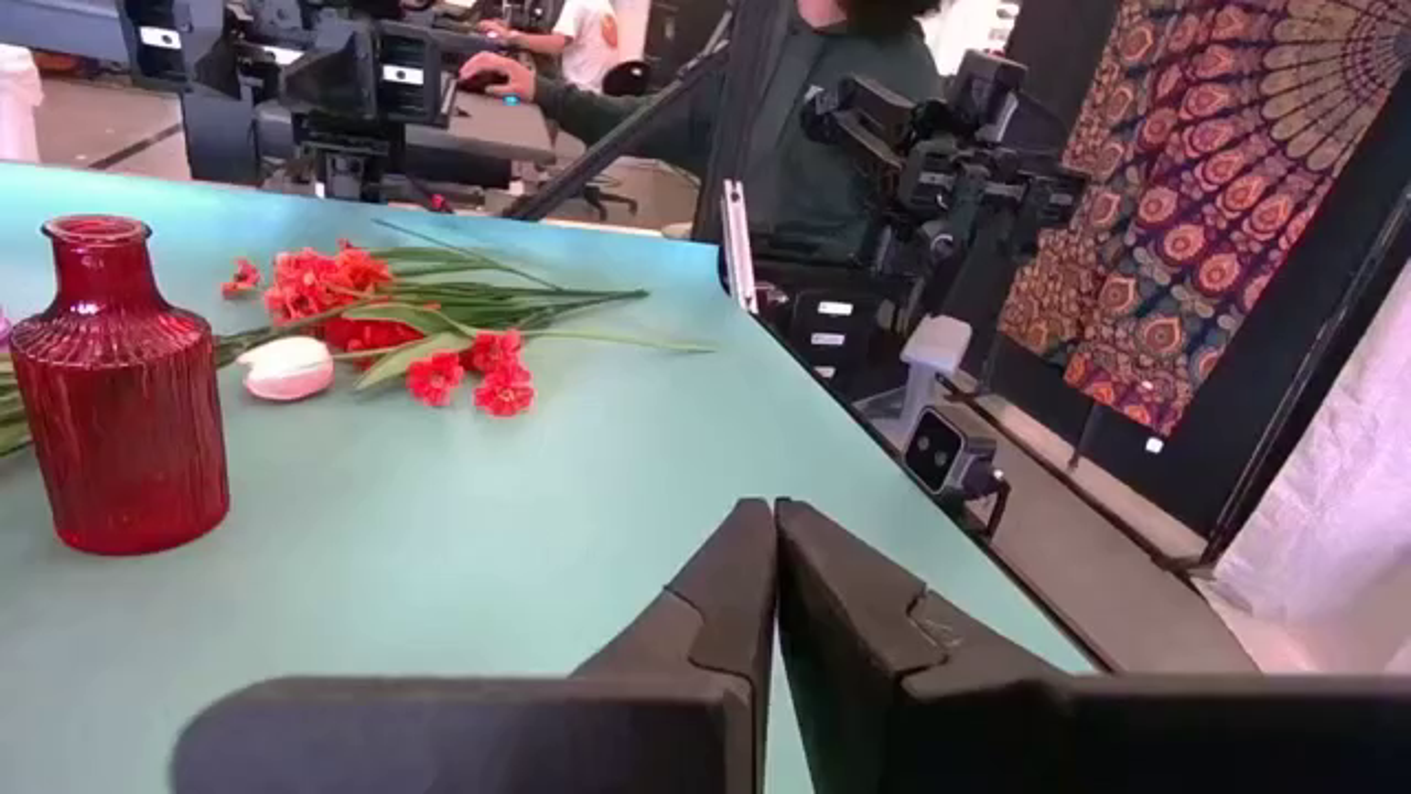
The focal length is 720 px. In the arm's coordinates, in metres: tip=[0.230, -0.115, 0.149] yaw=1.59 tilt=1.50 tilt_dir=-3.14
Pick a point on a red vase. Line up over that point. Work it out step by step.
Red vase: pixel (115, 351)
Going straight down, the gripper lands: below the image
Offset right in the image ~ -0.214 m
Offset up in the image ~ 0.145 m
Image right, in the arm's axes = (cos(yaw), sin(yaw)) = (cos(1.59), sin(1.59)) = (-0.019, 1.000)
Image up, in the arm's axes = (-sin(yaw), cos(yaw)) = (-1.000, -0.019)
Move = offset right * image right + offset up * image up = -0.214 * (-0.019, 1.000) + 0.145 * (-1.000, -0.019) = (-0.141, -0.217) m
Target = tip + move = (0.230, -0.115) + (-0.141, -0.217) = (0.089, -0.332) m
Distance to move = sqrt((-0.141)**2 + (-0.217)**2) = 0.259 m
Already lined up (within 0.02 m)? 0.259 >= 0.02, so no
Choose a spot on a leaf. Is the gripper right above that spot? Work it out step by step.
Leaf: pixel (444, 342)
Going straight down, the gripper lands: below the image
Offset right in the image ~ -0.162 m
Offset up in the image ~ 0.347 m
Image right, in the arm's axes = (cos(yaw), sin(yaw)) = (cos(1.59), sin(1.59)) = (-0.019, 1.000)
Image up, in the arm's axes = (-sin(yaw), cos(yaw)) = (-1.000, -0.019)
Move = offset right * image right + offset up * image up = -0.162 * (-0.019, 1.000) + 0.347 * (-1.000, -0.019) = (-0.344, -0.169) m
Target = tip + move = (0.230, -0.115) + (-0.344, -0.169) = (-0.114, -0.284) m
Distance to move = sqrt((-0.344)**2 + (-0.169)**2) = 0.383 m
Lined up (within 0.02 m)? 0.383 >= 0.02, so no
